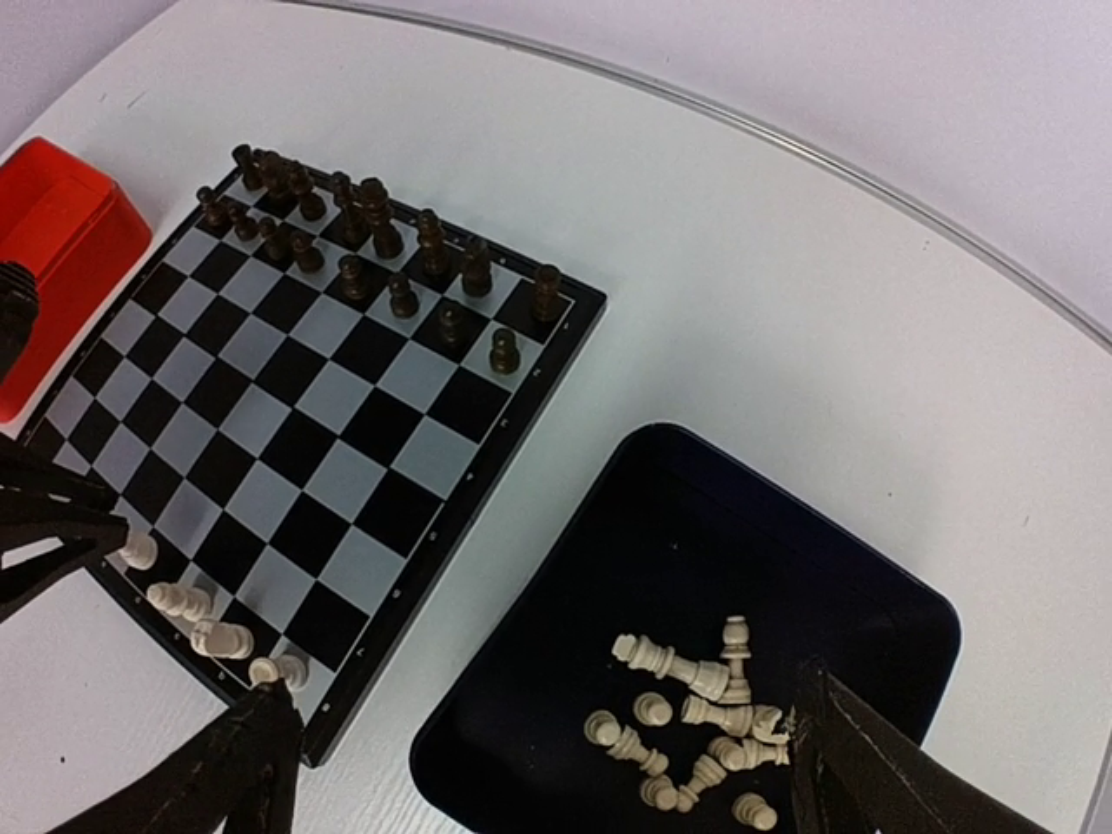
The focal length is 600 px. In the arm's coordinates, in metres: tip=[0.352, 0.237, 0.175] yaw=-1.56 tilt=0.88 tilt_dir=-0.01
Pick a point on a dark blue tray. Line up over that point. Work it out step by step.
Dark blue tray: at (681, 539)
Spot straight below the gripper: (533, 688)
Error right in the image ≈ 0.074 m
Error up in the image ≈ 0.069 m
Image right, in the arm's axes = (cos(yaw), sin(yaw)) = (cos(-1.56), sin(-1.56)) = (0.011, -1.000)
Image up, in the arm's axes = (-sin(yaw), cos(yaw)) = (1.000, 0.011)
Move = error right * image right + error up * image up = 0.074 * (0.011, -1.000) + 0.069 * (1.000, 0.011) = (0.070, -0.073) m
Target = tip + move = (0.352, 0.237) + (0.070, -0.073) = (0.422, 0.164) m
Length of the move = sqrt(0.070^2 + (-0.073)^2) = 0.101 m
Already lined up (within 0.02 m)? 0.101 >= 0.02, so no
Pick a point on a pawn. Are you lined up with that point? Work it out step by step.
Pawn: at (306, 256)
Spot straight below the gripper: (533, 688)
Error right in the image ≈ -0.128 m
Error up in the image ≈ 0.224 m
Image right, in the arm's axes = (cos(yaw), sin(yaw)) = (cos(-1.56), sin(-1.56)) = (0.011, -1.000)
Image up, in the arm's axes = (-sin(yaw), cos(yaw)) = (1.000, 0.011)
Move = error right * image right + error up * image up = -0.128 * (0.011, -1.000) + 0.224 * (1.000, 0.011) = (0.223, 0.130) m
Target = tip + move = (0.352, 0.237) + (0.223, 0.130) = (0.575, 0.367) m
Length of the move = sqrt(0.223^2 + 0.130^2) = 0.258 m
Lined up (within 0.02 m)? 0.258 >= 0.02, so no
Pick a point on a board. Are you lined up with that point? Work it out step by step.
Board: at (306, 450)
Spot straight below the gripper: (533, 688)
Error right in the image ≈ -0.112 m
Error up in the image ≈ 0.111 m
Image right, in the arm's axes = (cos(yaw), sin(yaw)) = (cos(-1.56), sin(-1.56)) = (0.011, -1.000)
Image up, in the arm's axes = (-sin(yaw), cos(yaw)) = (1.000, 0.011)
Move = error right * image right + error up * image up = -0.112 * (0.011, -1.000) + 0.111 * (1.000, 0.011) = (0.110, 0.113) m
Target = tip + move = (0.352, 0.237) + (0.110, 0.113) = (0.462, 0.350) m
Length of the move = sqrt(0.110^2 + 0.113^2) = 0.158 m
Lined up (within 0.02 m)? 0.158 >= 0.02, so no
